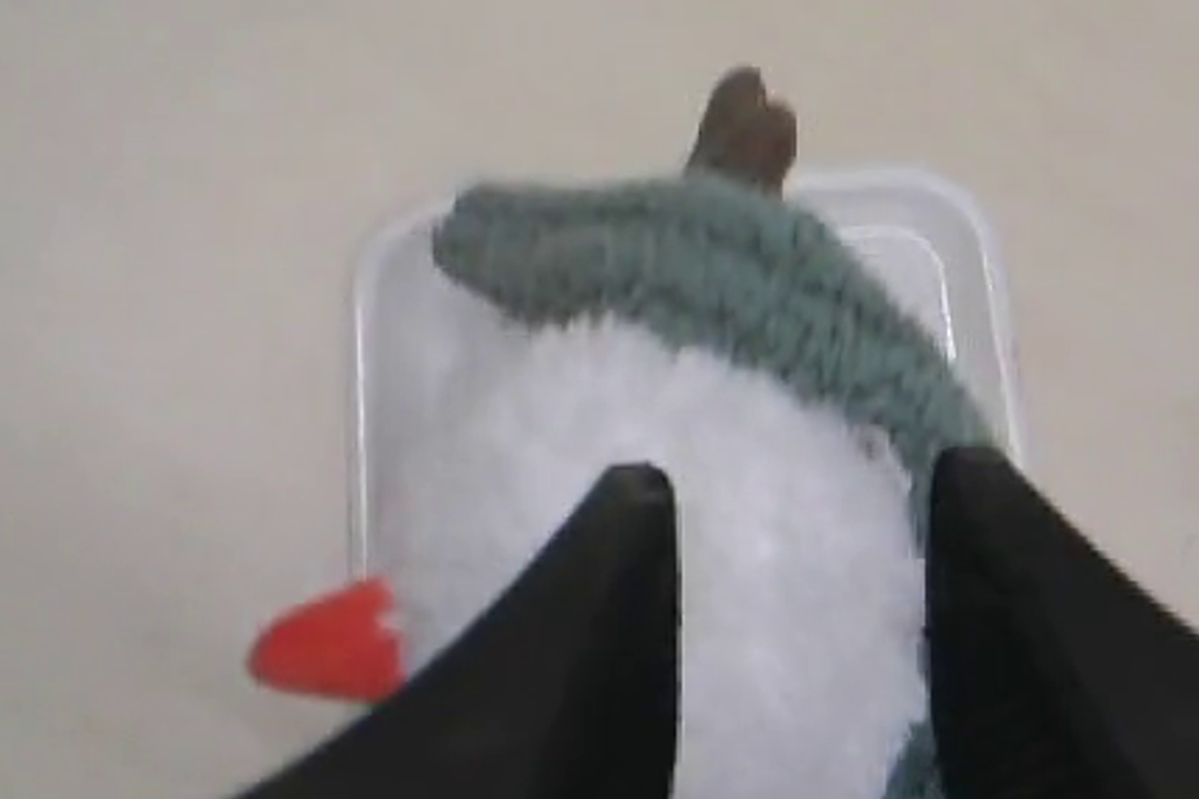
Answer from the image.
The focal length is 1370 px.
Prompt: Determine the physical width of the orange nose. Answer in mm.
Response: 17

